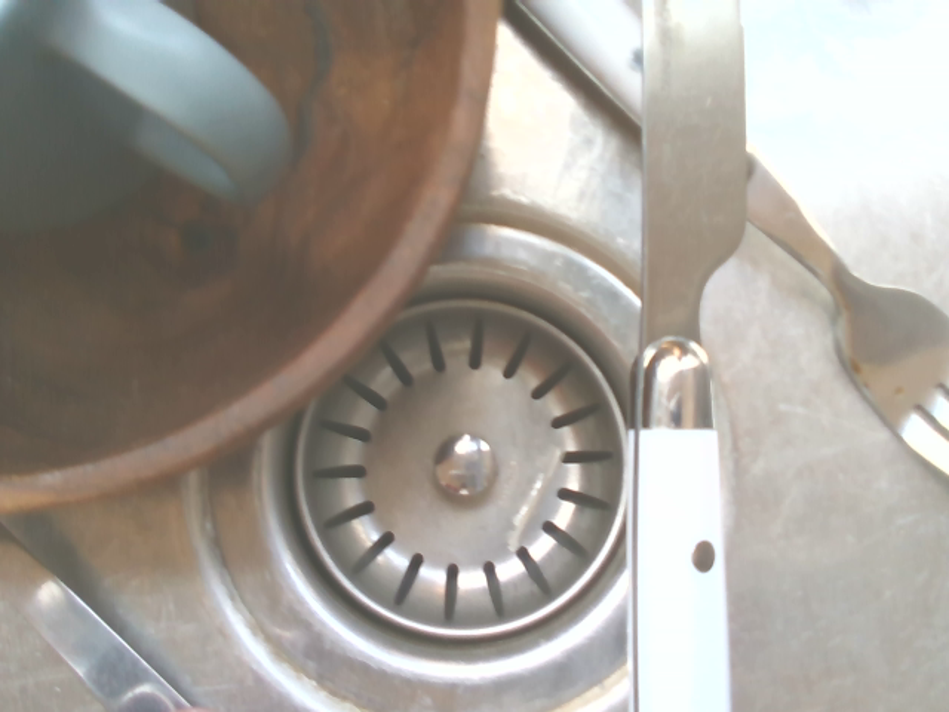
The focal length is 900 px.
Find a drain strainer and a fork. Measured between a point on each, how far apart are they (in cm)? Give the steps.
Drain strainer: at (463, 463), depth ≈ 21.9 cm
Fork: at (877, 328), depth ≈ 20.3 cm
Gap across the image ≈ 9.8 cm
Depth gap = 21.9 - 20.3 = 1.6 cm
Distance = sqrt(gap across the image^2 + depth gap^2) = sqrt(9.8^2 + 1.6^2) = 9.9 cm
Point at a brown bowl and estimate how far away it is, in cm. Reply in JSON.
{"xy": [223, 297], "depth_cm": 19.2}
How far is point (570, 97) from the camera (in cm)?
20.7
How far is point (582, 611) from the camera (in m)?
0.203
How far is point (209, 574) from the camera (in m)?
0.196
